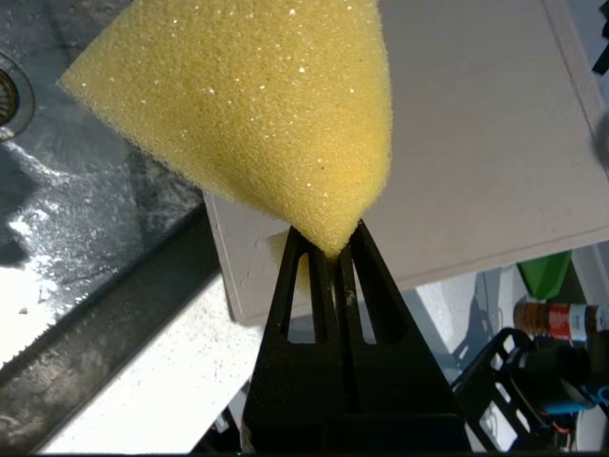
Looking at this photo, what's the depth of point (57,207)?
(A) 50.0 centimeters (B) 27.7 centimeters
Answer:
(A)
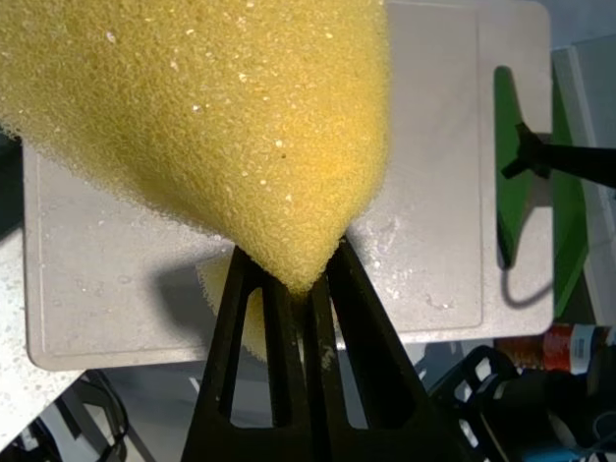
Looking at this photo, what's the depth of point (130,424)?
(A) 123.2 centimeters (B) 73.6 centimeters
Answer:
(A)
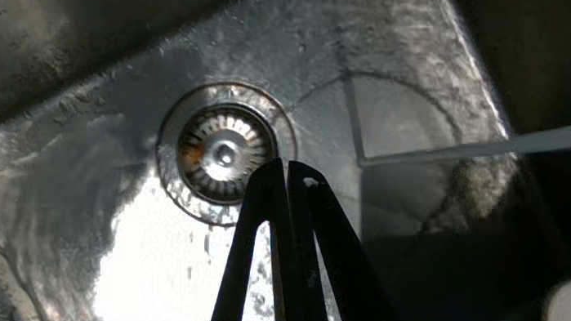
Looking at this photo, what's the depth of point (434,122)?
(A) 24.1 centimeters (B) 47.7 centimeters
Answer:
(B)
